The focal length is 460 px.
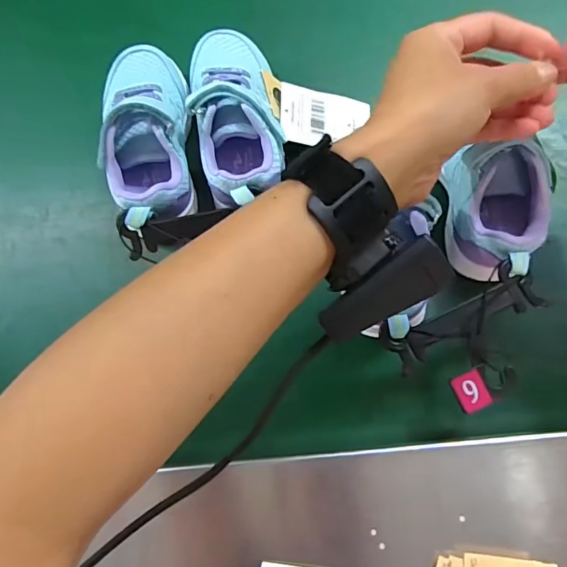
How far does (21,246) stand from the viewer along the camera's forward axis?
14.77 inches

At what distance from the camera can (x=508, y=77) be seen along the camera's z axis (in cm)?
22.9

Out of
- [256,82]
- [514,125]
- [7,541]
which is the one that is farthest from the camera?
[256,82]

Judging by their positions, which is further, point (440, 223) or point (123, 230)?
point (440, 223)

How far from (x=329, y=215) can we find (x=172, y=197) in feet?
0.53

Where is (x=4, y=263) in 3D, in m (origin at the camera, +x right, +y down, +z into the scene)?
(-0.225, -0.016, 0.370)

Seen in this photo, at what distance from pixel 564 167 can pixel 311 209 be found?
0.27 meters

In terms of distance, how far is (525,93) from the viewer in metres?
0.24

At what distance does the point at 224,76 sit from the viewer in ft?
1.10

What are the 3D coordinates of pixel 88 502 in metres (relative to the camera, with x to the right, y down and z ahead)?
(-0.065, 0.073, 0.153)

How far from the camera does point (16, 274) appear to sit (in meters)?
0.37

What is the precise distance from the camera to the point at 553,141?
364mm

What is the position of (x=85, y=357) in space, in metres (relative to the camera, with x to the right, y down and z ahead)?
(-0.072, 0.027, 0.168)

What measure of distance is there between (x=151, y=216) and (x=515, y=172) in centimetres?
25.3

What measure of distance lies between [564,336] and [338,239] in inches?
8.73

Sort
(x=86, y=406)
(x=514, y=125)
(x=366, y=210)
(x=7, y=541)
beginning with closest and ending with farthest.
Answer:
(x=7, y=541), (x=86, y=406), (x=366, y=210), (x=514, y=125)

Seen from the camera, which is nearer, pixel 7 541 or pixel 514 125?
pixel 7 541

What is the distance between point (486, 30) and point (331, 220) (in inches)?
5.69

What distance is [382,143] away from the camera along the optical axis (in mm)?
204

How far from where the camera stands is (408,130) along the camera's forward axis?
0.677ft

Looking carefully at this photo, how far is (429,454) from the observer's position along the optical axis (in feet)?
1.83

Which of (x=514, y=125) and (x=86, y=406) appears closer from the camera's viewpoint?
(x=86, y=406)
